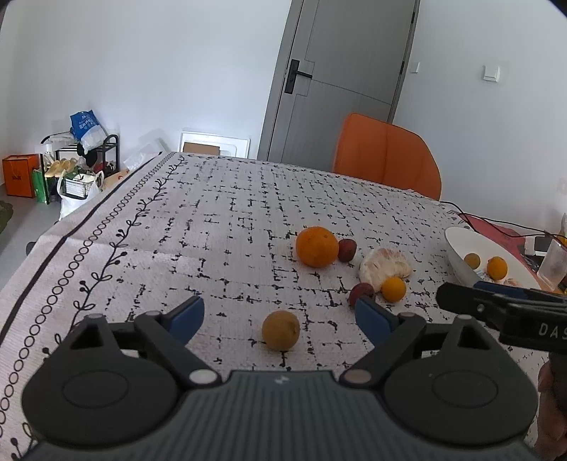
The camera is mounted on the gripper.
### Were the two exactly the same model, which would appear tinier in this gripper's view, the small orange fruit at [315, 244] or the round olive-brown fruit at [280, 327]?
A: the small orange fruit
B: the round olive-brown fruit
A

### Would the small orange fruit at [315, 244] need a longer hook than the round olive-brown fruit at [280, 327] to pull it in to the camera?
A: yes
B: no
A

